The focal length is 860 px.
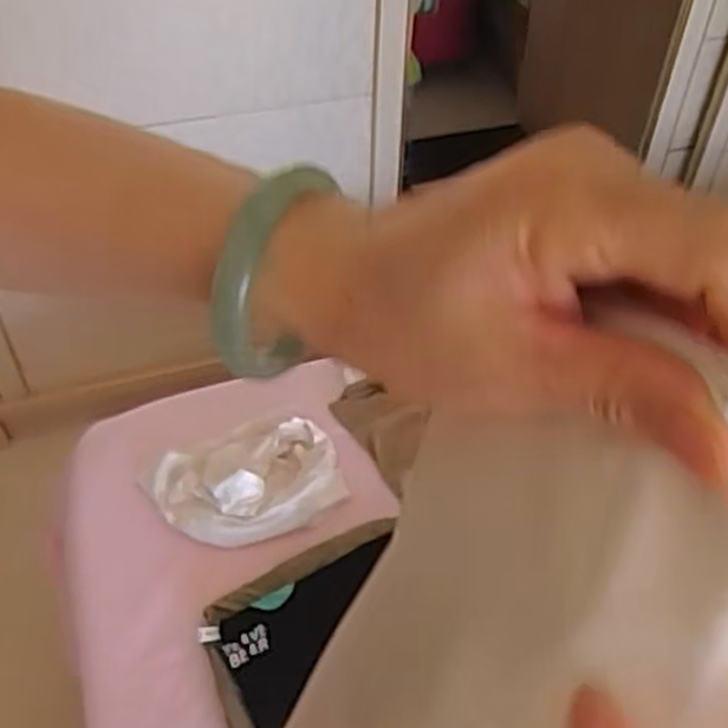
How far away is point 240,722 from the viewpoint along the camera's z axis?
0.876 meters

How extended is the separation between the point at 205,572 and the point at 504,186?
883mm

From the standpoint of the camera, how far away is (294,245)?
233 mm

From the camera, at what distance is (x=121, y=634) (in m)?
0.963

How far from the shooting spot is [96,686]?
3.045 feet

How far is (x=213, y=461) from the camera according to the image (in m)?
1.092

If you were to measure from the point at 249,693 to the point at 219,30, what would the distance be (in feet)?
3.146

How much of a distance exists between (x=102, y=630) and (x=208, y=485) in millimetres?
201

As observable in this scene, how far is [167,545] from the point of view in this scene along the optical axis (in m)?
1.030

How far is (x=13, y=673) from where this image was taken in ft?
5.569

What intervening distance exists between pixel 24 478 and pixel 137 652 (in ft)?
2.983

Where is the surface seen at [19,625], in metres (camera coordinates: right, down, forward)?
(-0.672, 0.513, 1.716)

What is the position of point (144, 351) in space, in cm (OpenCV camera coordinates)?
(-41.3, -2.3, 165.2)

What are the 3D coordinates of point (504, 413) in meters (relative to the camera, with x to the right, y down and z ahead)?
(0.035, 0.012, 0.210)

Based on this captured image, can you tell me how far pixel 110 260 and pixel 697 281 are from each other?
0.604 ft

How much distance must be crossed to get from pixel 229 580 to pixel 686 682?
0.861m

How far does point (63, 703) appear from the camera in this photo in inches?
66.48

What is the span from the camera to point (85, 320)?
1604 millimetres
